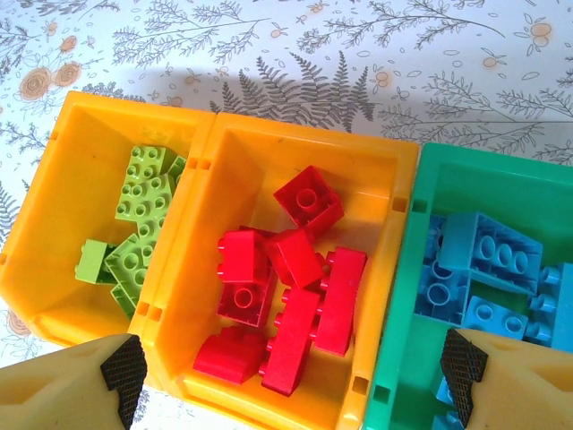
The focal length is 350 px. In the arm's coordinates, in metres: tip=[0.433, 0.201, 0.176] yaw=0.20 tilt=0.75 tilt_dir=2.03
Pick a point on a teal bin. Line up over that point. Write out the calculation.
Teal bin: at (466, 170)
Spot straight below the gripper: (341, 329)
Error right in the picture ≈ 0.072 m
Error up in the picture ≈ 0.076 m
Picture right, in the arm's axes = (cos(yaw), sin(yaw)) = (cos(0.20), sin(0.20)) = (0.980, 0.199)
Picture up, in the arm's axes = (-sin(yaw), cos(yaw)) = (-0.199, 0.980)
Move = error right · picture right + error up · picture up = 0.072 · (0.980, 0.199) + 0.076 · (-0.199, 0.980) = (0.055, 0.089) m
Target = tip + move = (0.433, 0.201) + (0.055, 0.089) = (0.488, 0.290) m
Length of the move = √(0.055² + 0.089²) = 0.105 m
Lined up to begin with (within 0.02 m)? 0.105 ≥ 0.02, so no
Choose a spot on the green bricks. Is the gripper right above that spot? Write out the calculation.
Green bricks: at (93, 262)
Spot straight below the gripper: (341, 329)
Error right in the picture ≈ -0.182 m
Error up in the picture ≈ 0.050 m
Picture right, in the arm's axes = (cos(yaw), sin(yaw)) = (cos(0.20), sin(0.20)) = (0.980, 0.199)
Picture up, in the arm's axes = (-sin(yaw), cos(yaw)) = (-0.199, 0.980)
Move = error right · picture right + error up · picture up = -0.182 · (0.980, 0.199) + 0.050 · (-0.199, 0.980) = (-0.188, 0.013) m
Target = tip + move = (0.433, 0.201) + (-0.188, 0.013) = (0.245, 0.214) m
Length of the move = √((-0.188)² + 0.013²) = 0.188 m
Lined up (within 0.02 m)? 0.188 ≥ 0.02, so no
